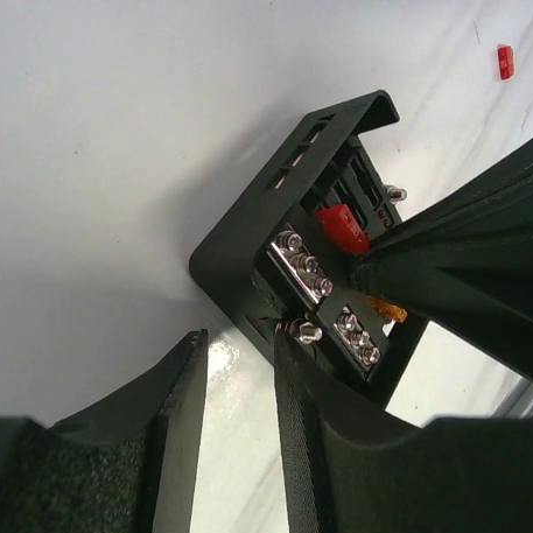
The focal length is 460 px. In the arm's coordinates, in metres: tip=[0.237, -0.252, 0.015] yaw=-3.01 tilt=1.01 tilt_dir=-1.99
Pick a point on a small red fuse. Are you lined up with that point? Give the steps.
Small red fuse: pixel (505, 55)
Going straight down, the gripper lands at: (209, 333)
Gap right in the picture ≈ 0.214 m
Gap up in the picture ≈ 0.145 m
Picture right, in the arm's axes = (cos(yaw), sin(yaw)) = (cos(-3.01), sin(-3.01)) = (-0.991, -0.131)
Picture up, in the arm's axes = (-sin(yaw), cos(yaw)) = (0.131, -0.991)
Move = gap right × picture right + gap up × picture up = 0.214 × (-0.991, -0.131) + 0.145 × (0.131, -0.991) = (-0.193, -0.172) m
New position = tip + move = (0.237, -0.252) + (-0.193, -0.172) = (0.044, -0.424) m
Length of the move = √((-0.193)² + (-0.172)²) = 0.259 m
Lined up (within 0.02 m)? 0.259 ≥ 0.02, so no
